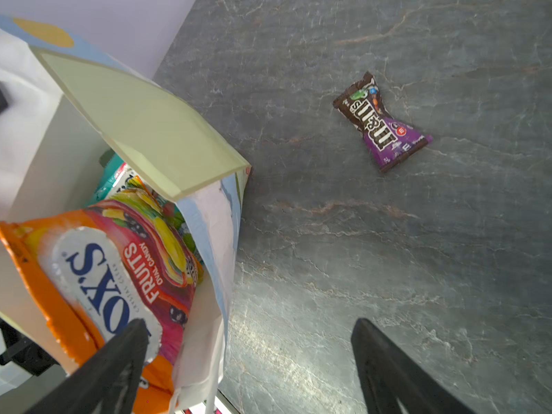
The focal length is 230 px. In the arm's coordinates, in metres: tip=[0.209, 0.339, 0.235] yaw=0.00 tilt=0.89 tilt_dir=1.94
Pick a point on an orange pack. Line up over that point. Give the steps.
Orange pack: pixel (108, 268)
Where the gripper would land: (322, 307)
Gap right in the image ≈ -0.098 m
Gap up in the image ≈ 0.027 m
Image right, in the arm's axes = (cos(yaw), sin(yaw)) = (cos(0.00), sin(0.00)) = (1.000, 0.000)
Image up, in the arm's axes = (-sin(yaw), cos(yaw)) = (0.000, 1.000)
Move = gap right × image right + gap up × image up = -0.098 × (1.000, 0.000) + 0.027 × (0.000, 1.000) = (-0.098, 0.027) m
Goal = tip + move = (0.209, 0.339) + (-0.098, 0.027) = (0.111, 0.366) m
Distance to move = √((-0.098)² + 0.027²) = 0.102 m
Lined up before the move (within 0.02 m)? 0.102 ≥ 0.02, so no
